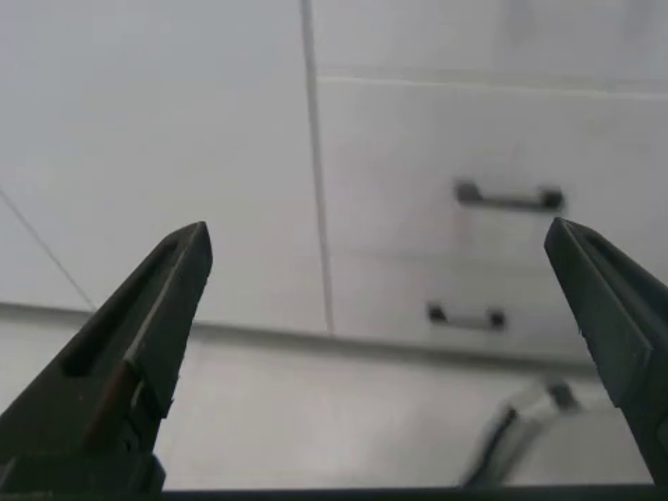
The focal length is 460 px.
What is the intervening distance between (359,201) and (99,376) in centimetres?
38.2

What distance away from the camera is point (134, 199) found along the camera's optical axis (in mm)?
523

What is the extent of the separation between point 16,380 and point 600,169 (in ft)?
3.44

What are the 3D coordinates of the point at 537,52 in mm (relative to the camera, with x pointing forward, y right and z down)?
(310, 142, -138)

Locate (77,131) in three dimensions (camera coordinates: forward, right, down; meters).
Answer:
(0.462, -0.258, -0.120)

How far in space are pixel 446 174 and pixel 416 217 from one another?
61 millimetres

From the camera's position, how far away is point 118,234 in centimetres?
58.1

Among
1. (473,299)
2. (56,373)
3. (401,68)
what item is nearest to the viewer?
(56,373)

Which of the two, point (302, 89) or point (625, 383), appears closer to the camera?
point (625, 383)

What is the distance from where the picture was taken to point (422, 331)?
594 mm

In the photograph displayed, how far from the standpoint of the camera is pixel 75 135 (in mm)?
466

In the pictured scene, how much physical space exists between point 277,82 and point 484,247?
0.839 ft

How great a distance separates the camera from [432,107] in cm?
35.8

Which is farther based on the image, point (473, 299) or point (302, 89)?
point (473, 299)

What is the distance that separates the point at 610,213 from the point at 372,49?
0.835 ft

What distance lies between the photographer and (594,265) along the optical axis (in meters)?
0.10

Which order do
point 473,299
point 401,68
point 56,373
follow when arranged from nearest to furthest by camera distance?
point 56,373, point 401,68, point 473,299

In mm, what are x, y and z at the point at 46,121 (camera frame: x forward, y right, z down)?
(460, -288, -129)

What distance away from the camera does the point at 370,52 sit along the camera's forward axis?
13.23 inches

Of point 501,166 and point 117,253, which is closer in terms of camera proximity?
point 501,166

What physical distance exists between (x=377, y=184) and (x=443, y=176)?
0.06 metres

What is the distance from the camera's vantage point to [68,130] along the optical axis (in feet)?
1.52

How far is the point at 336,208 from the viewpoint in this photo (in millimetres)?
462
